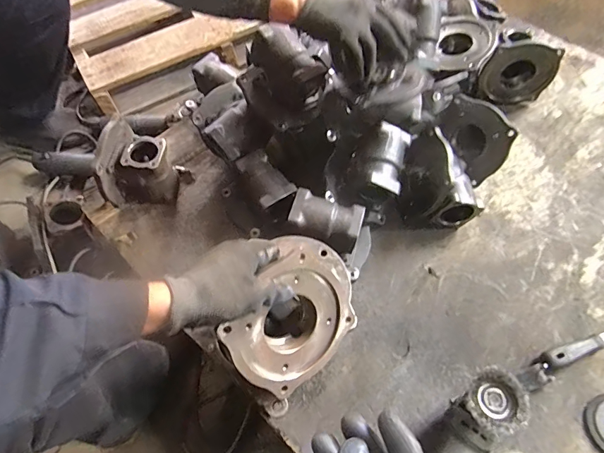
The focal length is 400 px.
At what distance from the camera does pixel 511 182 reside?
0.855 meters

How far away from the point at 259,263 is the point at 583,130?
88.7 cm

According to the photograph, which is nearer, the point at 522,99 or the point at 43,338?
the point at 43,338

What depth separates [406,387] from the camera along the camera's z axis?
0.659 metres

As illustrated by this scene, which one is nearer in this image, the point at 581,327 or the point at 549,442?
the point at 549,442

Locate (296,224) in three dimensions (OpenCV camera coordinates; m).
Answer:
(-0.010, -0.004, 0.685)

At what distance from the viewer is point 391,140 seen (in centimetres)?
72.7

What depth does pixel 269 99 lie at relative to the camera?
75.5cm

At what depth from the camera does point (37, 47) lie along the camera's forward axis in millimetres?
843

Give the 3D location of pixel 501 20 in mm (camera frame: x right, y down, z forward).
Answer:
(468, -485, 950)

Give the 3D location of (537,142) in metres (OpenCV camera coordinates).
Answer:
(0.530, -0.188, 0.911)

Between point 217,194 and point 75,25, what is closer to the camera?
point 217,194

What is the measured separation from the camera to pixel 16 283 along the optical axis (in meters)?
0.326

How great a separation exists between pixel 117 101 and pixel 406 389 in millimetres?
1075

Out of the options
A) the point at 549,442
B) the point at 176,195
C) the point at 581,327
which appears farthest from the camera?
the point at 176,195

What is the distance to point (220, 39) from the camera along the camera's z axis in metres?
1.146

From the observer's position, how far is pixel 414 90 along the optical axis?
0.662 metres

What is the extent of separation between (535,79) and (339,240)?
2.083ft

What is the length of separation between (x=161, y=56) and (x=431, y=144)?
0.796m

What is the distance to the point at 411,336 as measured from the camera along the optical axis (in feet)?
2.282

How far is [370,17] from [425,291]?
0.466m

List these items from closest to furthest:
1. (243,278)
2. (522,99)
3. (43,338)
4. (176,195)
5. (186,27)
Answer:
(43,338)
(243,278)
(176,195)
(522,99)
(186,27)

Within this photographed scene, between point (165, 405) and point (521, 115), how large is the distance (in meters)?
1.003
